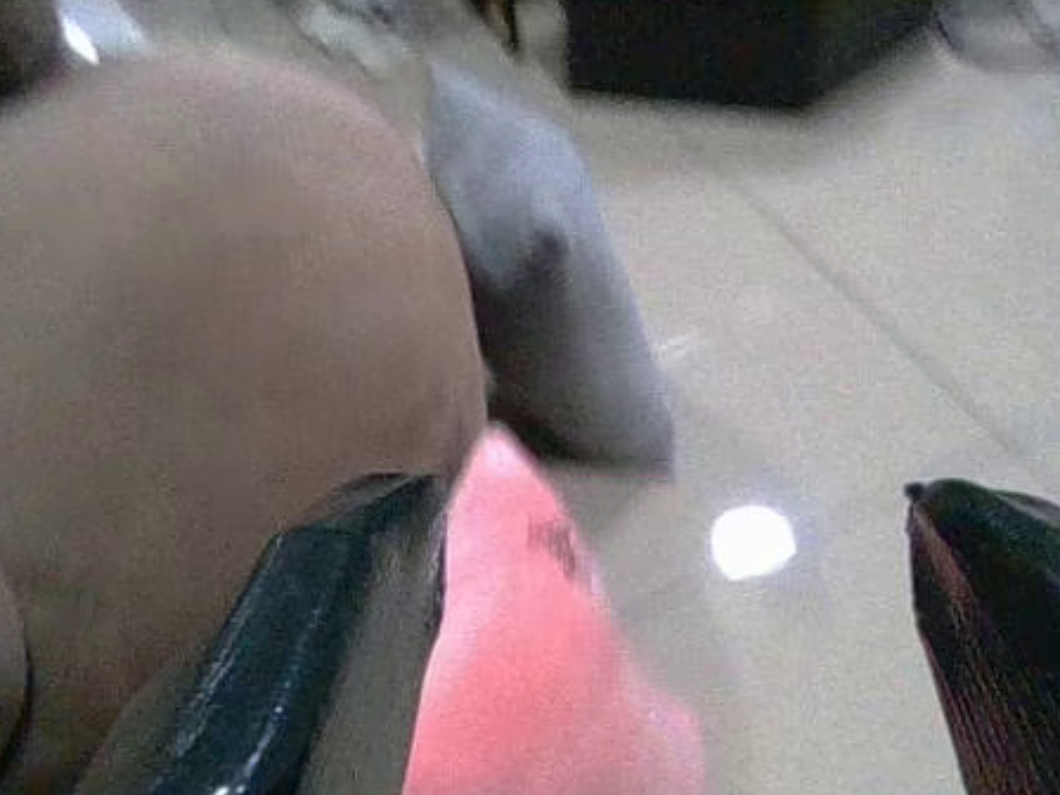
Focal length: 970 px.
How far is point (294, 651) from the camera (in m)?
0.065
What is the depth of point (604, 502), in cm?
98.6
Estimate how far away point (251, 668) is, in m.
0.064
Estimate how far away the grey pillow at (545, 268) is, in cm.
92.7
